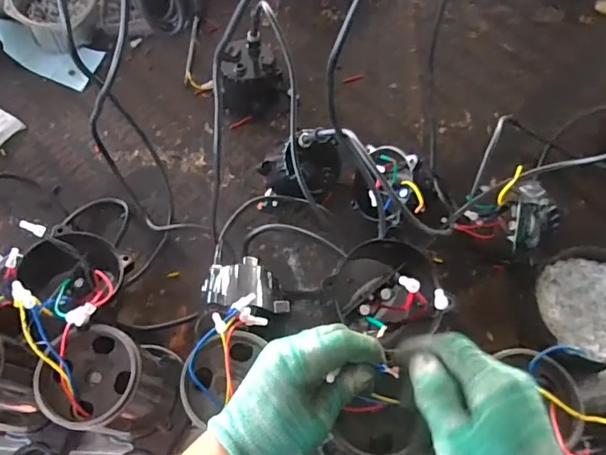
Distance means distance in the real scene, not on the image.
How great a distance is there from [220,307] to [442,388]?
0.231 meters

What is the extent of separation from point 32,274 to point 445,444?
1.318ft

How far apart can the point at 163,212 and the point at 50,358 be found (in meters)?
0.297

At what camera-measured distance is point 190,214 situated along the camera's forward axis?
0.703 m

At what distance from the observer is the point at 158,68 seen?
30.19 inches

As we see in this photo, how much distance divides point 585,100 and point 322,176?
0.421 m

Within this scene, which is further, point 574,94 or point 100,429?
point 574,94

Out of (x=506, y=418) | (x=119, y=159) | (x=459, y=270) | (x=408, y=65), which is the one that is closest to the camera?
(x=506, y=418)

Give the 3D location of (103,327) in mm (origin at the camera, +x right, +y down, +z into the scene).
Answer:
(-186, 93, 443)

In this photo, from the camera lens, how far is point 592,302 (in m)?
0.612

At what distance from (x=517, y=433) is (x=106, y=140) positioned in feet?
2.168

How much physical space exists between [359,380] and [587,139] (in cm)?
54.2

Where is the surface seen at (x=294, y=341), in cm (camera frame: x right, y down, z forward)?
(-0.6, 8.5, 36.2)

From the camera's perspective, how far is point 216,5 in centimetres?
83.3

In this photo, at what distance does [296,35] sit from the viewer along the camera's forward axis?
32.33 inches

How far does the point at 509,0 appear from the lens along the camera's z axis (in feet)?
2.784

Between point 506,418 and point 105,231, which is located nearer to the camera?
point 506,418

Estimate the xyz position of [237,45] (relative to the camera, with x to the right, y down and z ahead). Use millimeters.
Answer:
(-97, -268, 723)

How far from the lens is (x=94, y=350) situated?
1.485ft

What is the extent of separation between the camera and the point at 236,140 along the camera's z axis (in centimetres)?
73.2

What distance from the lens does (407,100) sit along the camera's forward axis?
2.507 ft

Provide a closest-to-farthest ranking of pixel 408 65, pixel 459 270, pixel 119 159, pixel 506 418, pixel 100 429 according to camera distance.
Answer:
pixel 506 418 < pixel 100 429 < pixel 459 270 < pixel 119 159 < pixel 408 65

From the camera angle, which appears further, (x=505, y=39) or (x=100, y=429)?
(x=505, y=39)
